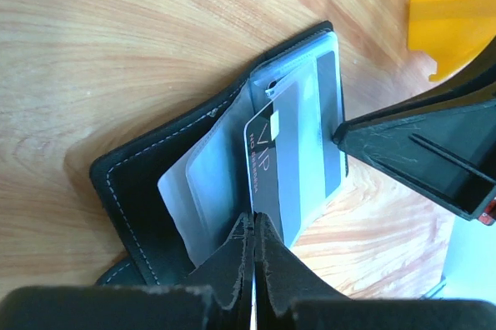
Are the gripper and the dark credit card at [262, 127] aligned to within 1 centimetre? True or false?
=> False.
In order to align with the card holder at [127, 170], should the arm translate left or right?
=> Left.
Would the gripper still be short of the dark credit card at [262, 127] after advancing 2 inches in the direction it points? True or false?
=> False.
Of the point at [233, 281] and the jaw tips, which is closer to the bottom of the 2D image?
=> The point at [233, 281].
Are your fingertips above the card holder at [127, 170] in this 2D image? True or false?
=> False.
